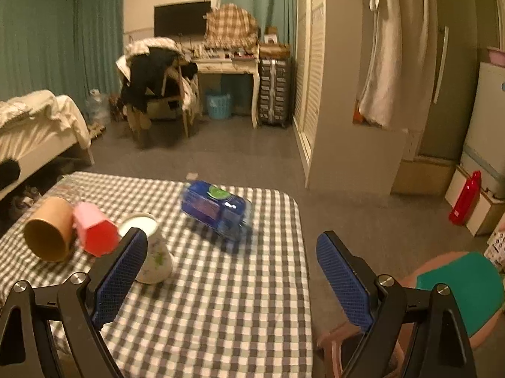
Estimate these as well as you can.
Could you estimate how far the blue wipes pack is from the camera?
The blue wipes pack sits about 0.339 m away.
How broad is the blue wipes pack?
About 0.062 m, judging by the image.
